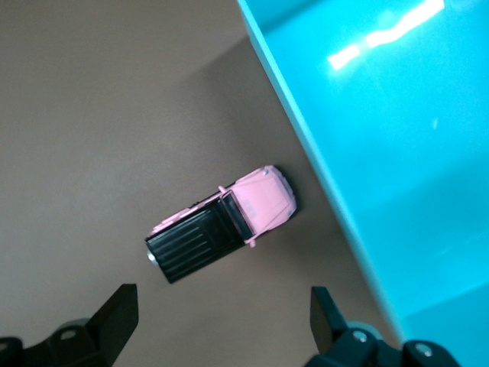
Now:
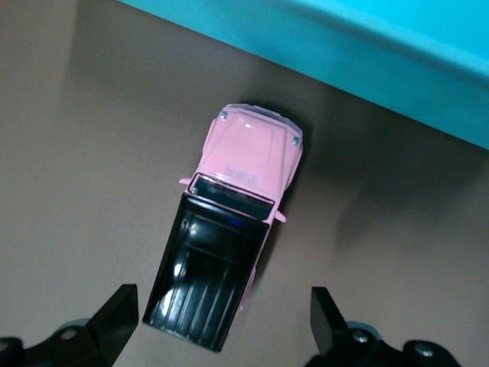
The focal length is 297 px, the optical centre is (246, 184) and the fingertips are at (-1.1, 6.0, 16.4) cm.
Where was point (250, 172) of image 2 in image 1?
[256, 210]
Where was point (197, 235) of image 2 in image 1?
[207, 220]
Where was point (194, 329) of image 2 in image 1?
[167, 264]
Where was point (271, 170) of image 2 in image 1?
[266, 217]
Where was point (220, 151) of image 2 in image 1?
[250, 188]
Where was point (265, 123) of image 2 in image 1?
[282, 193]
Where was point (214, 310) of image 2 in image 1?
[186, 262]
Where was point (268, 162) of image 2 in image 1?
[268, 213]
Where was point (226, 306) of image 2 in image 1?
[194, 265]
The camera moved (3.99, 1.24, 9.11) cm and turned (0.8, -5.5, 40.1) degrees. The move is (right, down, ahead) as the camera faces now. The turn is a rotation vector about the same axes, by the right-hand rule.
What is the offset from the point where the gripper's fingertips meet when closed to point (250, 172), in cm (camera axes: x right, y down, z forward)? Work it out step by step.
In image 1: (256, 210)
Lens distortion: small
Corrected for the turn = (256, 210) rotated by (-0.8, 5.5, -40.1) degrees = (298, 192)
Disparity in x = 298 - 250 = 48 px
Pixels from centre = 298 - 246 = 52 px
Depth = (focal length * move right - pixels from centre * move ahead) / disparity = (297 * 3.99 - 52 * 9.11) / 48 = (1185.03 - 473.72) / 48 = 711.31 / 48 = 14.8 cm
Right of the camera = (x - centre x) * depth / focal length = (250 - 246) * 14.8 / 297 = 0.2 cm
Down from the camera = (y - centre y) * depth / focal length = (172 - 184) * 14.8 / 297 = -0.6 cm
From the fingertips = (right, down, depth) - fingertips = (0.2, -0.6, 14.8) - (-1.1, 6.0, 16.4) = (1.3, -6.6, -1.6) cm
Between the fingers? no
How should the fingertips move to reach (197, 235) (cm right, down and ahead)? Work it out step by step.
In image 1: (207, 220)
Lens distortion: small
Corrected for the turn = (207, 220) rotated by (-0.8, 5.5, -40.1) degrees = (267, 231)
Disparity in x = 267 - 197 = 70 px
Pixels from centre = 267 - 246 = 21 px
Depth = (focal length * move right - pixels from centre * move ahead) / disparity = (297 * 3.99 - 21 * 9.11) / 70 = (1185.03 - 191.31) / 70 = 993.72 / 70 = 14.2 cm
Right of the camera = (x - centre x) * depth / focal length = (197 - 246) * 14.2 / 297 = -2.3 cm
Down from the camera = (y - centre y) * depth / focal length = (235 - 184) * 14.2 / 297 = 2.4 cm
From the fingertips = (right, down, depth) - fingertips = (-2.3, 2.4, 14.2) - (-1.1, 6.0, 16.4) = (-1.2, -3.6, -2.2) cm
Between the fingers? no
